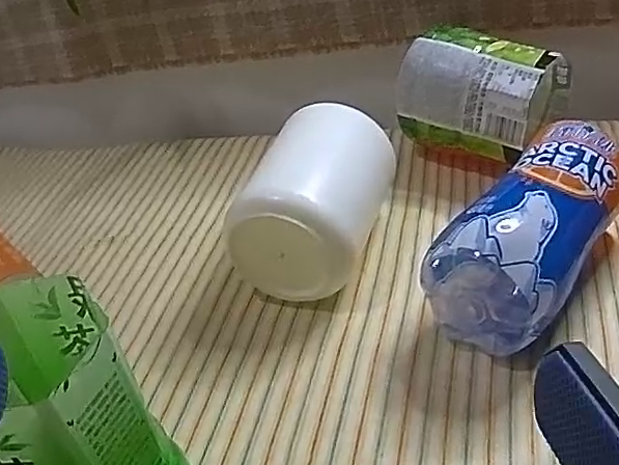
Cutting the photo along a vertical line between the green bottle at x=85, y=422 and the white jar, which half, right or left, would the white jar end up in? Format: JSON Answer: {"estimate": "right"}
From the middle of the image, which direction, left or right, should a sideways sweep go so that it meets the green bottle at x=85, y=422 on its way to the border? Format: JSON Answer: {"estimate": "left"}
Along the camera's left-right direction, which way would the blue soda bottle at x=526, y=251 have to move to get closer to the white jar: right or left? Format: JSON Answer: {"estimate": "left"}
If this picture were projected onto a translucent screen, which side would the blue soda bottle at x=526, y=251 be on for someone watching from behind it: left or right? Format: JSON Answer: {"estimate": "left"}
